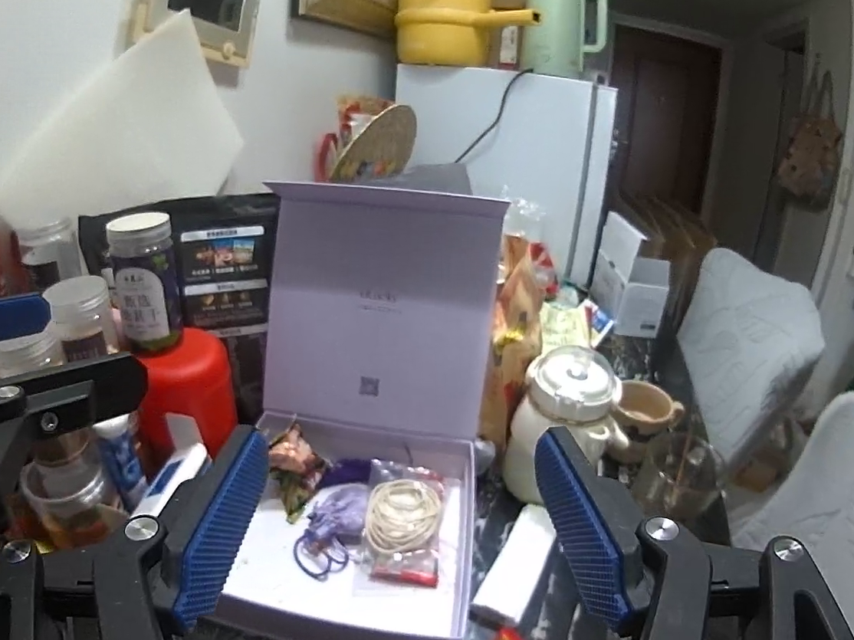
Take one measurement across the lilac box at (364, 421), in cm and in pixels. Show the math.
True size ≈ 21.8 cm
Opposite edges: (266, 409), (474, 435)
Apparent size = √((474 − 266)² + (435 − 409)²) = 210 px
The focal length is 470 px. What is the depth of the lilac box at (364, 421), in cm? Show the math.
Depth = focal length × true size / apparent size = 470 × 21.8 / 210 = 48.8 cm
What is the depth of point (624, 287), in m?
0.79
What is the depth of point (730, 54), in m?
2.62
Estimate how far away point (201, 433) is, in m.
0.38
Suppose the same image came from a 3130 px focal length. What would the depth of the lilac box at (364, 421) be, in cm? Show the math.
Depth = focal length × true size / apparent size = 3130 × 21.8 / 210 = 324.9 cm
